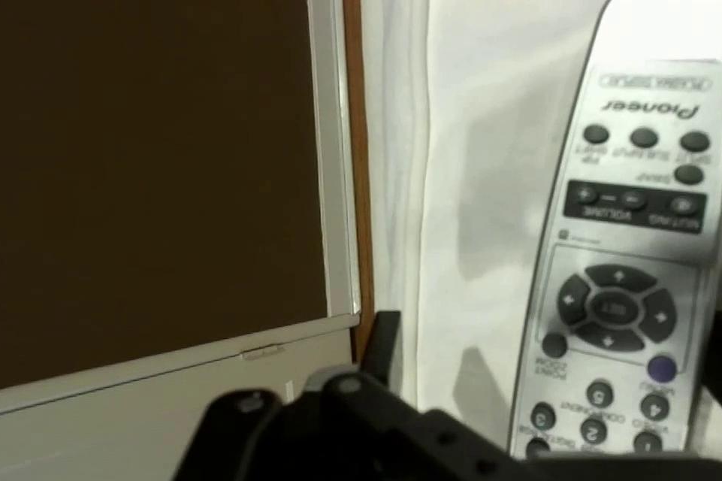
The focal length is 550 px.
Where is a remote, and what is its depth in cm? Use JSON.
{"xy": [628, 264], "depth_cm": 14.2}
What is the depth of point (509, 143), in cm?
18.4
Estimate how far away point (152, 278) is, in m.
0.969
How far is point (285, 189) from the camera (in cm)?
120.8
